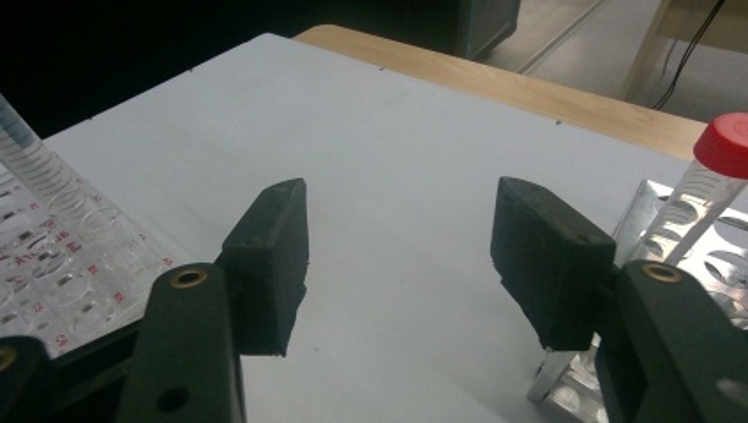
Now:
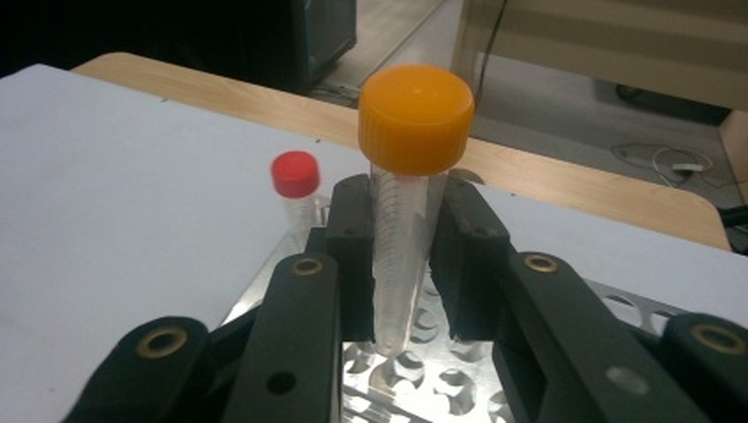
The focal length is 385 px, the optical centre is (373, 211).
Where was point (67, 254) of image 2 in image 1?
[314, 210]
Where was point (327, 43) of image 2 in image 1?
[487, 29]
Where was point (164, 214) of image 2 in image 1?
[401, 182]
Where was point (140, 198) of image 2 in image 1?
[374, 163]
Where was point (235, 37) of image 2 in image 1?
[400, 21]
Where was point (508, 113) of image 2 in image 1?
[700, 118]
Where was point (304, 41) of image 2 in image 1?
[466, 26]
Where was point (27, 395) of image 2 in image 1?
[299, 345]
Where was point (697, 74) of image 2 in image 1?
out of view
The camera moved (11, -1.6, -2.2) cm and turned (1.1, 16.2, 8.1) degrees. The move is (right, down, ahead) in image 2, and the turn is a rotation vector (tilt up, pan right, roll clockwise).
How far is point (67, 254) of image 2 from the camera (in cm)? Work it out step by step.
Same point in image 1: (314, 210)
Lens distortion: small
Corrected for the turn = (314, 210) rotated by (-1.1, -16.2, -8.1) degrees = (196, 235)
Shift in x = 196 - 67 = 129 px
Pixels from centre = 196 - 373 = -177 px
Depth = (focal length · move right - pixels from centre · move ahead) / shift = (385 · 11 - (-177) · (-2.2)) / 129 = (4235 - 389.4) / 129 = 3845.6 / 129 = 29.8 cm
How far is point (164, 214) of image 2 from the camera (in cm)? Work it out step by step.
Same point in image 1: (401, 182)
Lens distortion: small
Corrected for the turn = (401, 182) rotated by (-1.1, -16.2, -8.1) degrees = (287, 193)
Shift in x = 287 - 164 = 123 px
Pixels from centre = 287 - 373 = -86 px
Depth = (focal length · move right - pixels from centre · move ahead) / shift = (385 · 11 - (-86) · (-2.2)) / 123 = (4235 - 189.2) / 123 = 4045.8 / 123 = 32.9 cm
